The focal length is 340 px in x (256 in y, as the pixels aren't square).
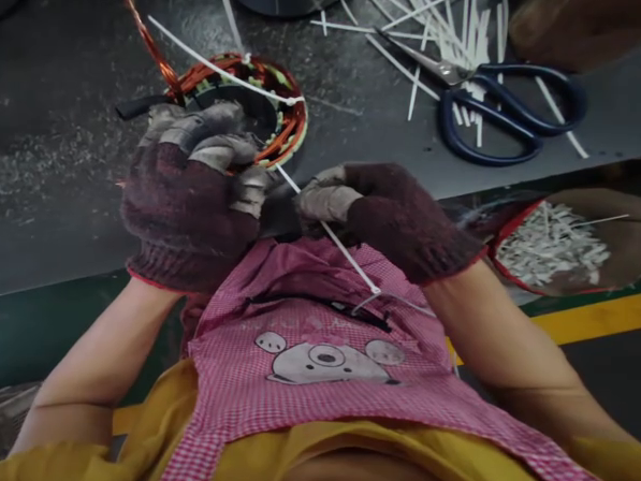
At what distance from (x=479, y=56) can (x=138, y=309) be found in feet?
1.28

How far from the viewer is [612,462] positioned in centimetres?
21.1

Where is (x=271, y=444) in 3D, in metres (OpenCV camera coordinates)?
(-0.027, 0.150, 0.174)

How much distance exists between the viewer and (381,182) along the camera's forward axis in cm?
23.8

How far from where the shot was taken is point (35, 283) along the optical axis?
0.29m

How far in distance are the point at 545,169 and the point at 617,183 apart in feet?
2.42

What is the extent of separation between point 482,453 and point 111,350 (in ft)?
0.82

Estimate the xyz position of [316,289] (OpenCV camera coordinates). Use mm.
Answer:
(-9, 91, 477)

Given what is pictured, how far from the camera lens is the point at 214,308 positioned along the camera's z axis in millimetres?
458

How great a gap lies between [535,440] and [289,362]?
7.33 inches

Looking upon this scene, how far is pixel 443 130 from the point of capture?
0.33 meters

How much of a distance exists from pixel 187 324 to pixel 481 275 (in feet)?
1.39

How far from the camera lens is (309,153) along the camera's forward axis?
0.32 metres

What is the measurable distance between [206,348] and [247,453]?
16.9 centimetres

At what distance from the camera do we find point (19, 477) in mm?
112

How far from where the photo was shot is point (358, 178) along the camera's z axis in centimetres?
24.2

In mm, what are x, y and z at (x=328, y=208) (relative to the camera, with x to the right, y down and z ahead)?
(2, -26, 226)

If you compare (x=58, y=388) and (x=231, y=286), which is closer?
(x=58, y=388)

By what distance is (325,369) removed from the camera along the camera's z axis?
0.33 m
